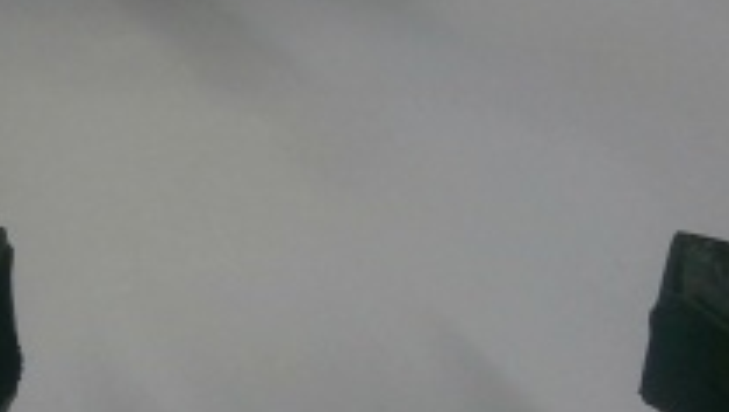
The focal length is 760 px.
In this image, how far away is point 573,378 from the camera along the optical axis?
0.20m

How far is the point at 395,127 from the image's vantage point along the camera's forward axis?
0.27m

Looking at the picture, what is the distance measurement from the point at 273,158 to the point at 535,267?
0.286ft

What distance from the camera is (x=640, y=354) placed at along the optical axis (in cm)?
20.4

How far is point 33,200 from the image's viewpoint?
0.22 m

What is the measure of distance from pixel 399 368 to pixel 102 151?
0.12 meters

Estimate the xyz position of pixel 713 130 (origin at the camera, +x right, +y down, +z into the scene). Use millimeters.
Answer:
(121, -26, 288)

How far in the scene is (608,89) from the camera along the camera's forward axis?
0.30 meters

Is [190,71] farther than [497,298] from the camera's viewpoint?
Yes

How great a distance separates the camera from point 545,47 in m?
0.32

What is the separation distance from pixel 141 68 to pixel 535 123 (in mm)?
144

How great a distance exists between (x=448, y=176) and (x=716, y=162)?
0.09 meters

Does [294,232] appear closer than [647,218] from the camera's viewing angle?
Yes

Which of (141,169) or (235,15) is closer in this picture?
(141,169)

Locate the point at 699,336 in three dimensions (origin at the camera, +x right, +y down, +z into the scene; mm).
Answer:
(36, 14, 87)

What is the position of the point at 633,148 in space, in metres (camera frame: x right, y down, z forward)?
(0.090, -0.019, 0.274)

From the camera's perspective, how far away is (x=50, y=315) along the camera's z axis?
0.615 feet

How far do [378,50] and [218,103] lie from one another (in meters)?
0.07

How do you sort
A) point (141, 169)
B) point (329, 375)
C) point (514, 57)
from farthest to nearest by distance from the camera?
point (514, 57) > point (141, 169) > point (329, 375)

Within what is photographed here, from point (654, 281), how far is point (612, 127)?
0.246 ft

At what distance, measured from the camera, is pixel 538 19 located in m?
0.34

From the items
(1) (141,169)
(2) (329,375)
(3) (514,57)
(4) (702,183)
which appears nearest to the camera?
(2) (329,375)

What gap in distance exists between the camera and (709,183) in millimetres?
264
